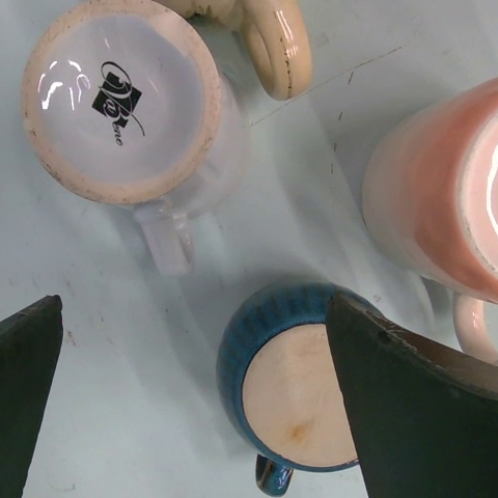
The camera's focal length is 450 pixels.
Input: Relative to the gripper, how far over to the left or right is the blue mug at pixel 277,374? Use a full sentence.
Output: The left-right offset of the blue mug at pixel 277,374 with respect to the end effector is 0.034 m right.
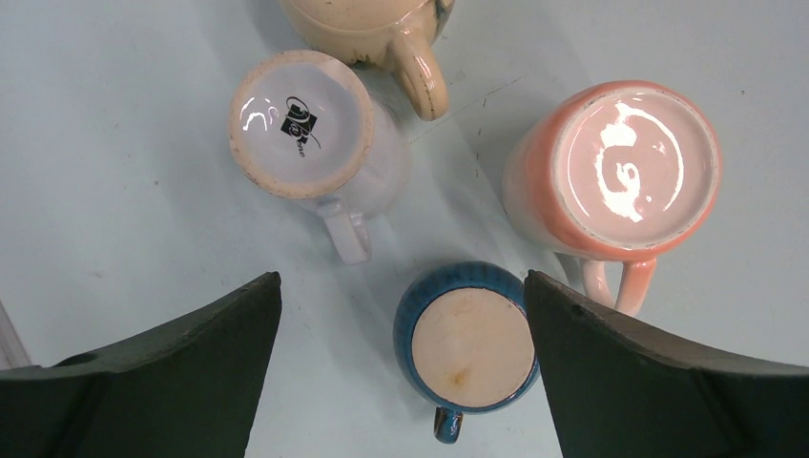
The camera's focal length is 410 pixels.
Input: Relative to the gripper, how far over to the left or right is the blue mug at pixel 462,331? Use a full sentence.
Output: The left-right offset of the blue mug at pixel 462,331 with respect to the end effector is 0.030 m right.
